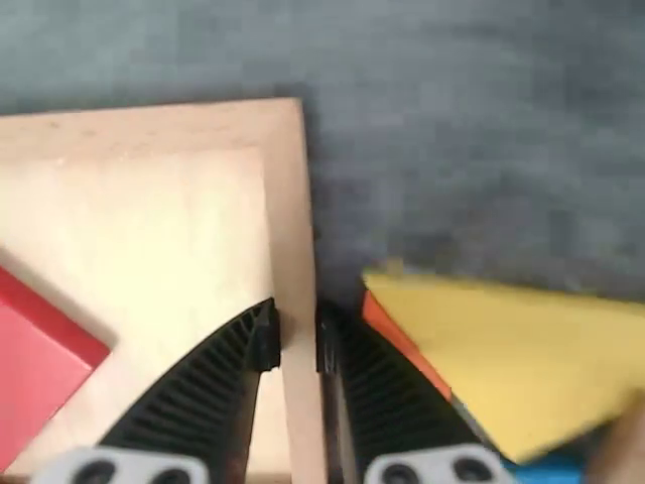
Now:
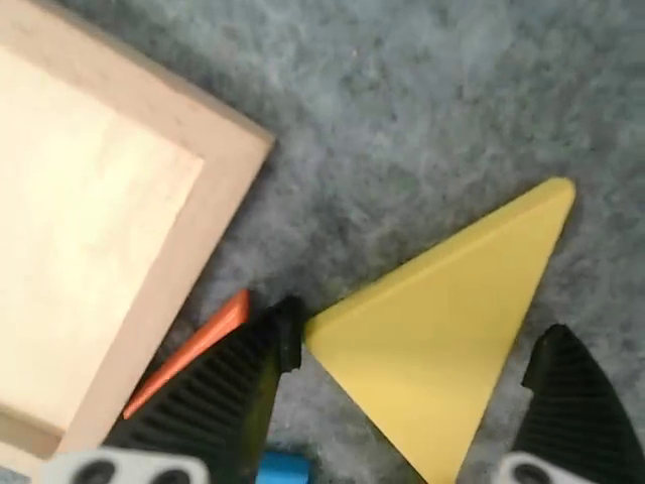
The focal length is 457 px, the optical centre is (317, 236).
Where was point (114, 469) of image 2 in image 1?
on the gripper
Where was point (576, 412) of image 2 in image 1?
on the gripper
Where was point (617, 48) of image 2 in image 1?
out of view
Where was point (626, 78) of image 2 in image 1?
out of view
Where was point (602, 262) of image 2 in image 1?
out of view
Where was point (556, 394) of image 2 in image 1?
on the gripper
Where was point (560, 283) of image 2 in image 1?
out of view
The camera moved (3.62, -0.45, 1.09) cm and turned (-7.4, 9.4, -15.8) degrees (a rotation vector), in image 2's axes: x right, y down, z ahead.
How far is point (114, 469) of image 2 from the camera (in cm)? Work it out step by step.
Match in image 1: it moves with the camera, so can't triangulate
Depth by eye ≈ 7.2 cm
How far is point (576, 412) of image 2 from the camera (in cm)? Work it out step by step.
Match in image 1: it moves with the camera, so can't triangulate
Depth by eye ≈ 8.6 cm
